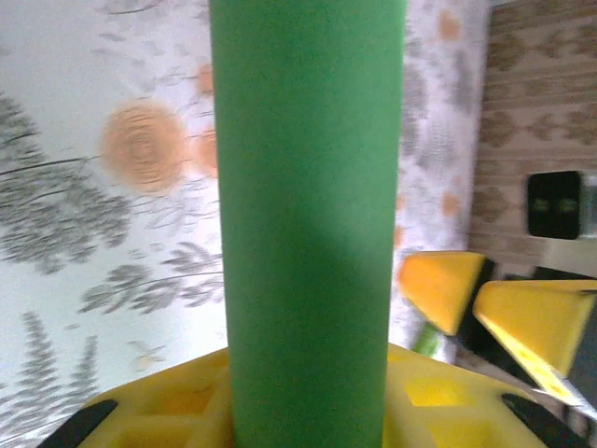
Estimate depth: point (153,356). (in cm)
about 18.4 centimeters
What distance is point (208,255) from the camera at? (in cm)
about 20.5 centimeters
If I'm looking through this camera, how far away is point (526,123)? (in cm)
about 63.8 centimeters
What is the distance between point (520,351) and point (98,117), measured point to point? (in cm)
about 20.4 centimeters
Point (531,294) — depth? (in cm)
about 14.7 centimeters
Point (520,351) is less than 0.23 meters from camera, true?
yes
